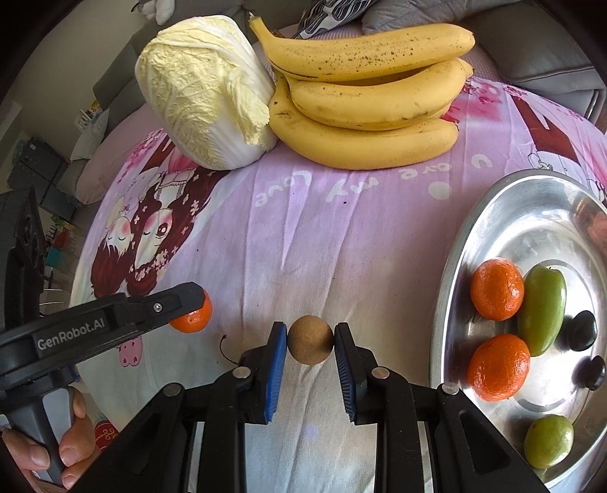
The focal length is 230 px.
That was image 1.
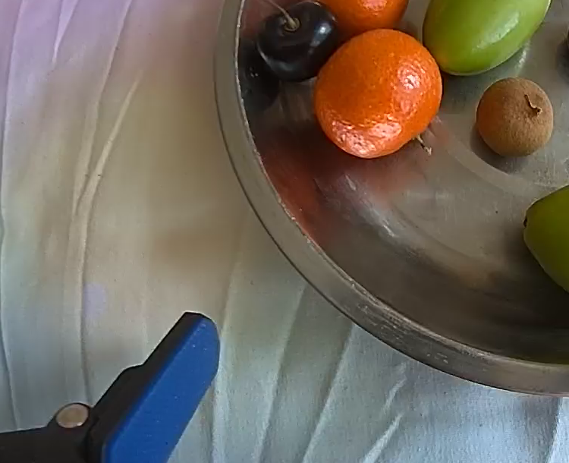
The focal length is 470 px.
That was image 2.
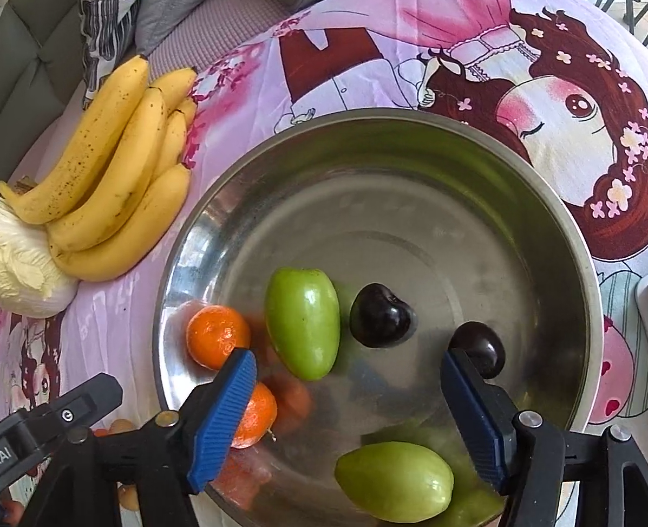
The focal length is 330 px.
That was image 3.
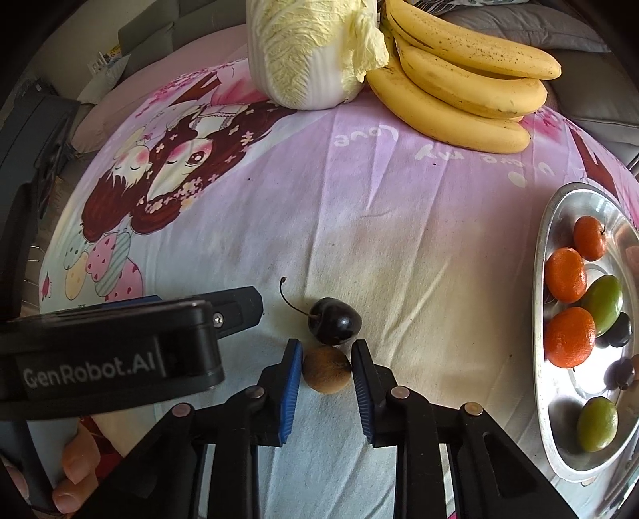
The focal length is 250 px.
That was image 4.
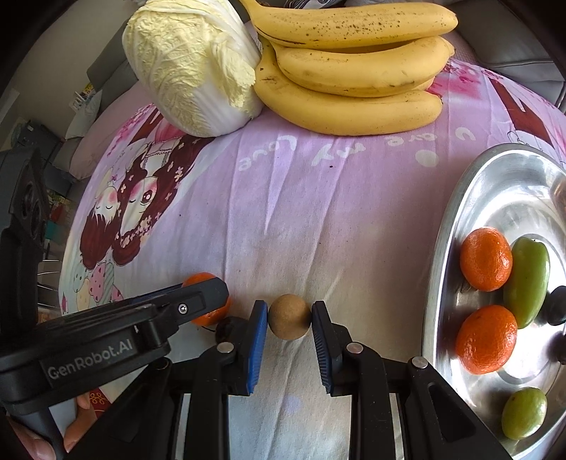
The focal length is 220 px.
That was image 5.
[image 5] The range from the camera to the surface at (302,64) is 118 millimeters.
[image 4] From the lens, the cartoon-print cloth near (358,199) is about 160 millimeters away.
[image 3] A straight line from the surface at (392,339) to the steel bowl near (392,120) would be 112 millimeters long.
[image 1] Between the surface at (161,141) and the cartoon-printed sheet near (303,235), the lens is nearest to the cartoon-printed sheet near (303,235).
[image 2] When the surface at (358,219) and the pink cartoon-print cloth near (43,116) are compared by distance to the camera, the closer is the surface at (358,219).
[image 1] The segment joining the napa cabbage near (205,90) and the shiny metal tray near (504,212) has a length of 227 millimeters.
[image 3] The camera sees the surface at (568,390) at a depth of 104 millimeters.
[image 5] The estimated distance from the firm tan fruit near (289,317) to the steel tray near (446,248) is 91 millimeters.
